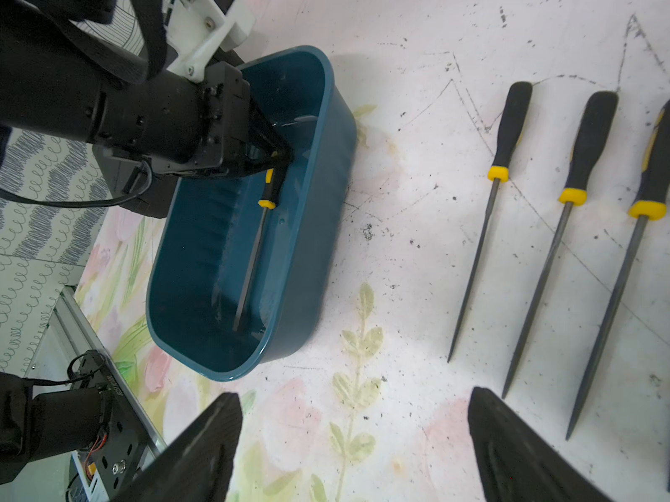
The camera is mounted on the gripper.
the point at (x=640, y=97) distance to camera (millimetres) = 153
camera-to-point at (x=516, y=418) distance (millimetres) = 76
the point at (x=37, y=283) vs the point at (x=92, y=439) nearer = point at (x=92, y=439)
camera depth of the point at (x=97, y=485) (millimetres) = 346
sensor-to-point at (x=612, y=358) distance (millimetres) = 139
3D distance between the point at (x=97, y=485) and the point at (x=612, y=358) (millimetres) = 507
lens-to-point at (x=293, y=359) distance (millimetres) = 248
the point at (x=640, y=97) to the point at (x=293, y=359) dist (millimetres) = 291
